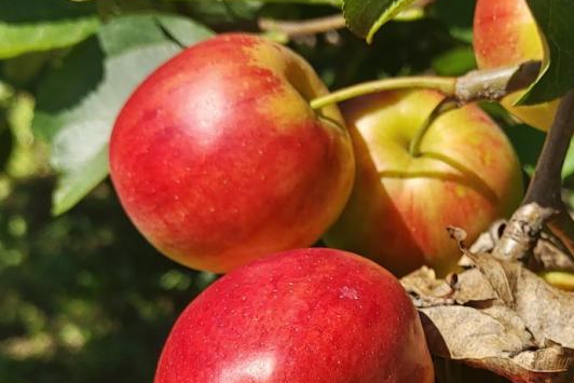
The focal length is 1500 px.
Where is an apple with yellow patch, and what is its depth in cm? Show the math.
Pixel: (231, 153)
Opposite edges: (113, 180), (344, 128)
Size in the image = √((344 − 113)² + (180 − 128)²) = 237 px
Actual size ≈ 6.1 cm
Depth = focal length × actual size ÷ size in the image = 1500 × 6.1 ÷ 237 = 38.6 cm
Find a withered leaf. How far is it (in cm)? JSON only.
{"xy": [561, 355], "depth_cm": 34.0}
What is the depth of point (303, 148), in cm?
38.1
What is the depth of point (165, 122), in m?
0.392
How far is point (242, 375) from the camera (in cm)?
34.1
